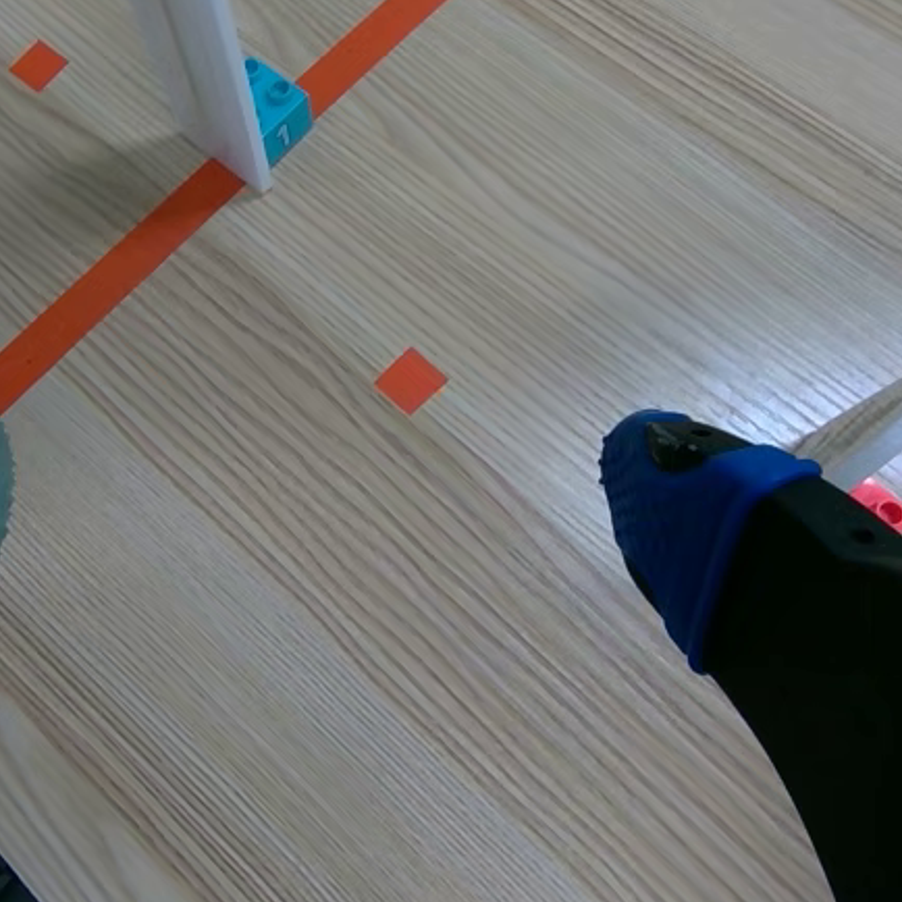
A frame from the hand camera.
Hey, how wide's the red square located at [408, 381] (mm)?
19 mm
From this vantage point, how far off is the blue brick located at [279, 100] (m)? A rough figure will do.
Looks like 0.32 m.
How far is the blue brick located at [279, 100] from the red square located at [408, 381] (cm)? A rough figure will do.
Just about 12 cm.
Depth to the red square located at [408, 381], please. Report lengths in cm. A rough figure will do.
Around 30 cm.
